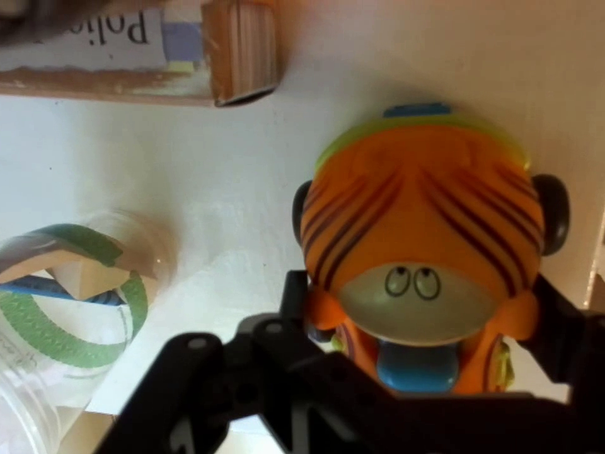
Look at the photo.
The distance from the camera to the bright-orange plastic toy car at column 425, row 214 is 5.1 in.
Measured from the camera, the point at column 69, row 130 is 8.6 in away.
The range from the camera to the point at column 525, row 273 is 5.2 in.
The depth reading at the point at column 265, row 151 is 7.7 in.
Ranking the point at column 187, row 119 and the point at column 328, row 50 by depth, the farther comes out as the point at column 187, row 119.
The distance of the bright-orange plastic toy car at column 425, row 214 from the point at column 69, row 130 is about 6.7 in.
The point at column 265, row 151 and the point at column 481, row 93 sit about 3.5 in from each other.
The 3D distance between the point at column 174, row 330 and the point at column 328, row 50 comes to 6.4 in.
